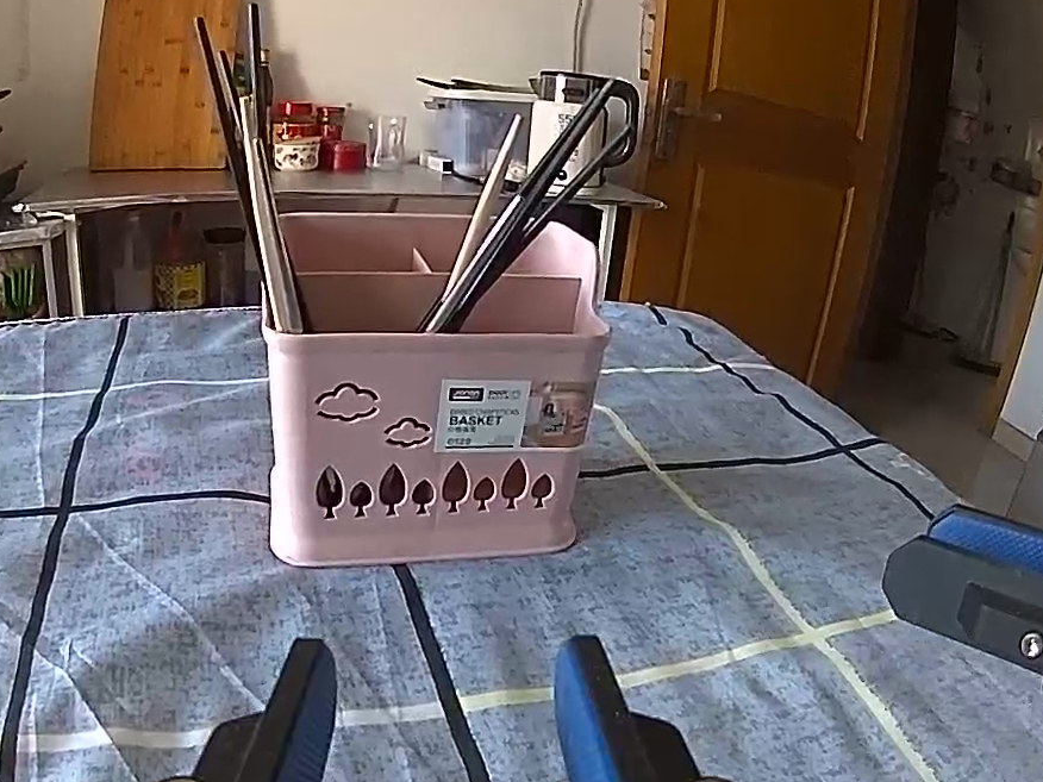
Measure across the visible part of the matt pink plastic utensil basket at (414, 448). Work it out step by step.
Actual size ≈ 16.8 cm
Opposite edges: (434, 216), (441, 559)
Apparent size = sqrt((441 - 434)^2 + (559 - 216)^2) = 343 px
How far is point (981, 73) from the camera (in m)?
2.465
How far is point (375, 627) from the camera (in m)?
0.287
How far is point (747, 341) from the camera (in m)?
1.693
